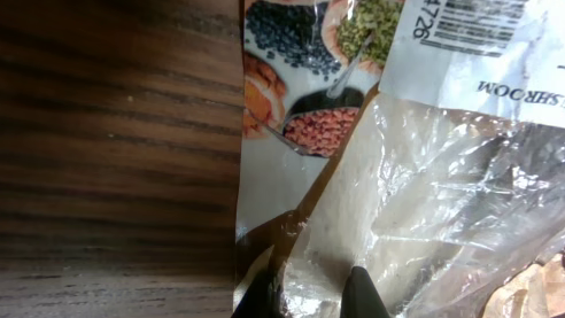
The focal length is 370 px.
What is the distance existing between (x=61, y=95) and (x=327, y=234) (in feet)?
0.20

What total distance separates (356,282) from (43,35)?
0.07m

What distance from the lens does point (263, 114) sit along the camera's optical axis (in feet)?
0.22

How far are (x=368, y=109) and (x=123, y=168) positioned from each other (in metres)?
0.05

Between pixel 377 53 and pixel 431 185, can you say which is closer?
pixel 377 53

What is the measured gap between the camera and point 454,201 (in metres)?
0.09

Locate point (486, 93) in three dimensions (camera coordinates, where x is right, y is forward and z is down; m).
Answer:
(0.034, 0.062, -0.011)

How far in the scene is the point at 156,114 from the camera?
64 mm

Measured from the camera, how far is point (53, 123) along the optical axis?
5.9 cm

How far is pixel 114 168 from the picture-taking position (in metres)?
0.07

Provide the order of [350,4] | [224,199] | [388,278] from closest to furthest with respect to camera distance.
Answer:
[350,4] < [224,199] < [388,278]

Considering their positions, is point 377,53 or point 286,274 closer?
point 377,53

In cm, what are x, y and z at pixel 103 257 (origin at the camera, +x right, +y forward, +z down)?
(-3.6, 7.5, 2.0)

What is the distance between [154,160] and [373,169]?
4.5cm

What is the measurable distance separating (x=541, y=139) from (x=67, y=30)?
9.1cm

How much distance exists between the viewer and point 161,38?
0.190 feet

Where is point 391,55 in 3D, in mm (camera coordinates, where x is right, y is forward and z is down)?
(18, 62, -17)

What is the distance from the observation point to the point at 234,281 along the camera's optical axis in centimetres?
9.3

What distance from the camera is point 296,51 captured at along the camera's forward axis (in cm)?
6.1

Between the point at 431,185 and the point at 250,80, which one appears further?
the point at 431,185

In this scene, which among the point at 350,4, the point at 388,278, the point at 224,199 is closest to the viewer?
the point at 350,4

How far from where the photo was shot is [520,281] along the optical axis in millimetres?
112
